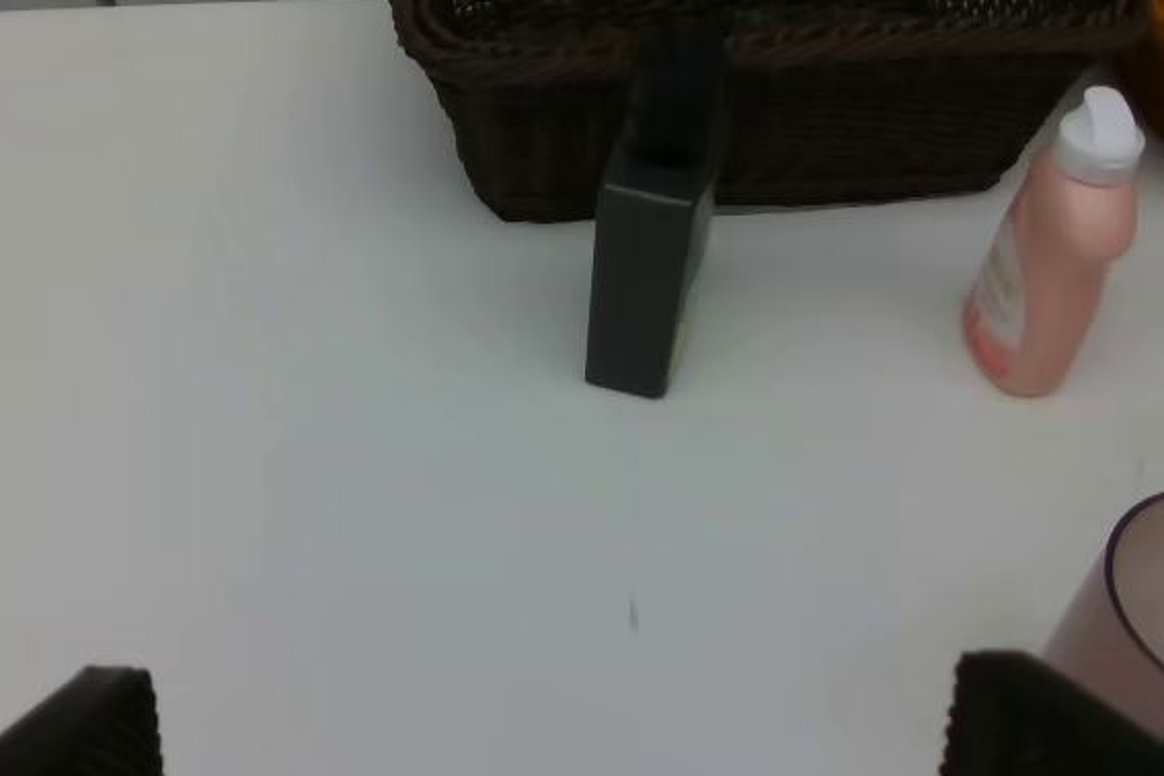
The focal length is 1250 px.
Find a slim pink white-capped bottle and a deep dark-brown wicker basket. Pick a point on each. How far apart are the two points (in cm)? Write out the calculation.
Slim pink white-capped bottle: at (1039, 288), depth ≈ 45.2 cm
Deep dark-brown wicker basket: at (836, 124), depth ≈ 51.1 cm
Offset across the image ≈ 9.1 cm
Depth offset = 51.1 - 45.2 = 5.9 cm
Straight-line distance = √(offset across the image² + depth offset²) = √(9.1² + 5.9²) = 10.8 cm
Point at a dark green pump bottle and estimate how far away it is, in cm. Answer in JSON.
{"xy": [649, 288], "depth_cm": 43.6}
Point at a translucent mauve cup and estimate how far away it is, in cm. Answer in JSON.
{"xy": [1134, 596], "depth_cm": 34.4}
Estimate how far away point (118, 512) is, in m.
0.449
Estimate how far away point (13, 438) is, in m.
0.469
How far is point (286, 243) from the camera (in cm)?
54.0
